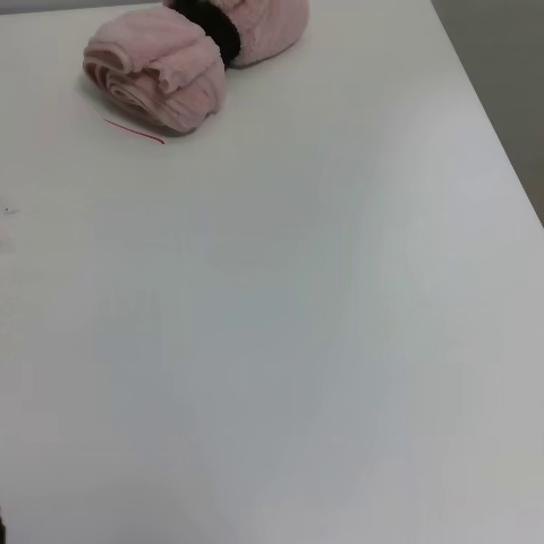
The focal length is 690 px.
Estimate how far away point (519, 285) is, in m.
0.389
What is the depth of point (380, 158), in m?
0.460
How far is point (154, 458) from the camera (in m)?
0.332
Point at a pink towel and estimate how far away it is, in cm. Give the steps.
Position in the image: (151, 59)
Opposite edges: (126, 110), (194, 24)
Size in pixels = √((194 - 126)² + (110 - 24)²) = 110 px
Actual size ≈ 7.8 cm
Distance = focal length · actual size / size in pixels = 690 · 7.8 / 110 = 48.9 cm
